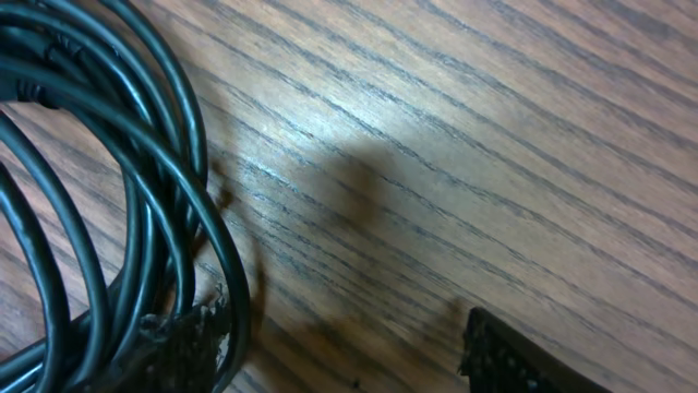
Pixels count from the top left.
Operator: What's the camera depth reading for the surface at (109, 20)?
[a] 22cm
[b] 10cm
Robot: b
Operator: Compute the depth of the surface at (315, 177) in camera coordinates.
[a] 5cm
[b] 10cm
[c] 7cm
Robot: b
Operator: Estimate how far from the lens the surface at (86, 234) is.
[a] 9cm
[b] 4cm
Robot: a
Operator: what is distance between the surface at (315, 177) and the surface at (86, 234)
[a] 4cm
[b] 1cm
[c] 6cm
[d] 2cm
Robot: c
